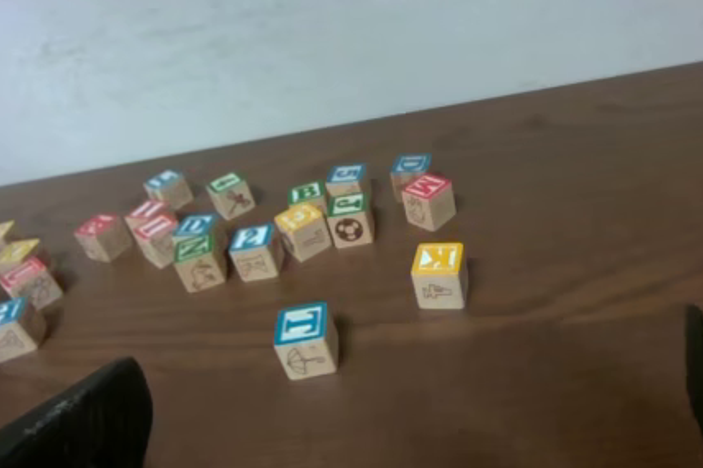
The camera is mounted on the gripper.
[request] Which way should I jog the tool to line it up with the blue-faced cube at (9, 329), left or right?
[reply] I'm going with left.
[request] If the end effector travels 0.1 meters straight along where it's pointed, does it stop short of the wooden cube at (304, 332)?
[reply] yes
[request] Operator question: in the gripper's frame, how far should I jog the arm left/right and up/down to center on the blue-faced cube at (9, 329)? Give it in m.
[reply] Move 0.275 meters left and 0.167 meters down.
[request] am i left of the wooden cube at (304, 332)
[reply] no
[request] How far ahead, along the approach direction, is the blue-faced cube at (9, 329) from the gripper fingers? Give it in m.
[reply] About 0.223 meters, forward only.
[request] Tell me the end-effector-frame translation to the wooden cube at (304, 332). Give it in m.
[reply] Shift 0.056 meters left, 0.126 meters down and 0.173 meters forward.
